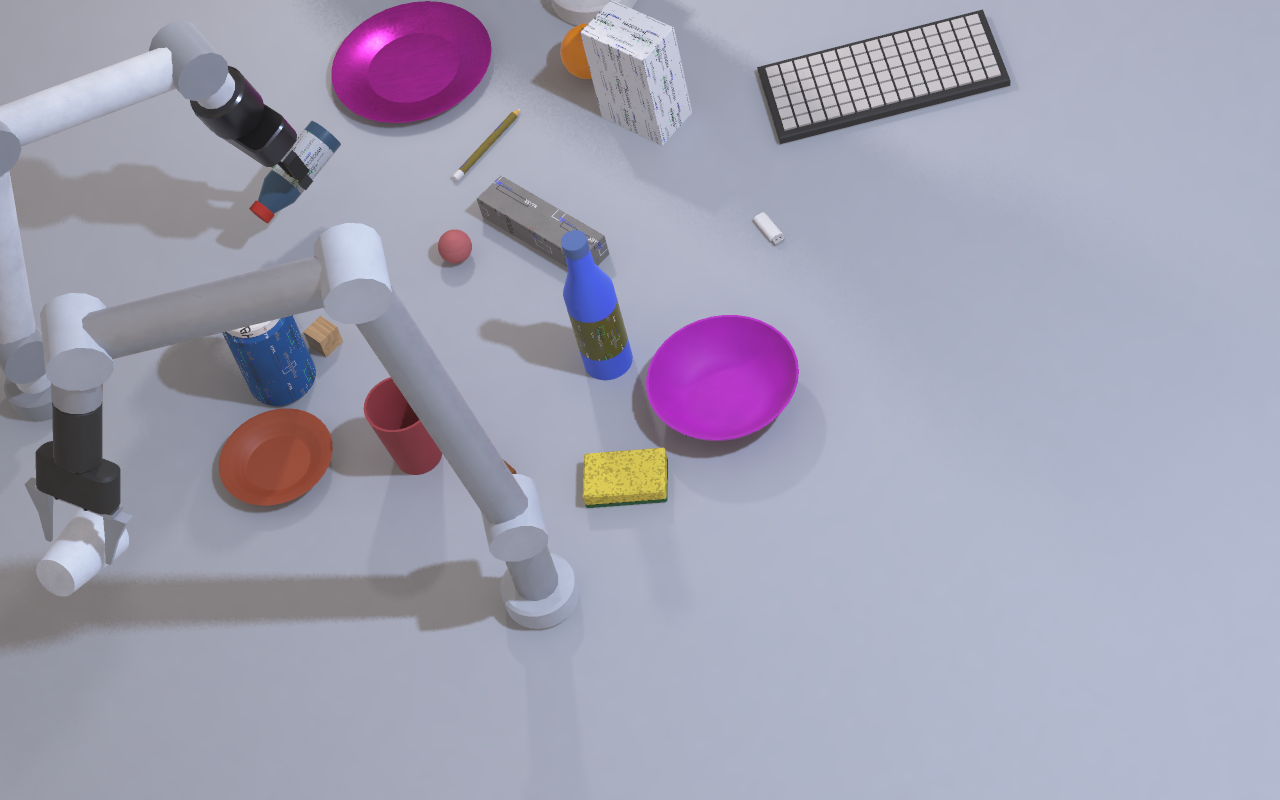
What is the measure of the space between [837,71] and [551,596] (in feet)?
2.766

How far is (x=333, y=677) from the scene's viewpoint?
2901 millimetres

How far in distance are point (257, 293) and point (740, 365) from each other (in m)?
0.802

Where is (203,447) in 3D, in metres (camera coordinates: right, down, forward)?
(-0.531, 0.058, 3.122)

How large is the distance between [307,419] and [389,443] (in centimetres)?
16.3

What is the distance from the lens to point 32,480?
8.650 feet

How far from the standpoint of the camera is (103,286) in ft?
10.831

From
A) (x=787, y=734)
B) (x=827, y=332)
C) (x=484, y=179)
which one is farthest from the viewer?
(x=484, y=179)

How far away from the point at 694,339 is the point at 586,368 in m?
0.136

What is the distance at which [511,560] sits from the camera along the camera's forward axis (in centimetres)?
278.3

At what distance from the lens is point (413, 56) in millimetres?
3446

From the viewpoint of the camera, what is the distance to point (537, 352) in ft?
10.251

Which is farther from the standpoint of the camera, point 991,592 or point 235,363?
point 235,363

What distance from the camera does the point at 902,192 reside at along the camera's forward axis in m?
3.178

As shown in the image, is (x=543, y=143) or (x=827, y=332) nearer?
(x=827, y=332)

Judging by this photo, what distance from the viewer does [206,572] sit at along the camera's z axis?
301.4cm

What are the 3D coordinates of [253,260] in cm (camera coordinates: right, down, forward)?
(-49.5, -17.9, 328.6)
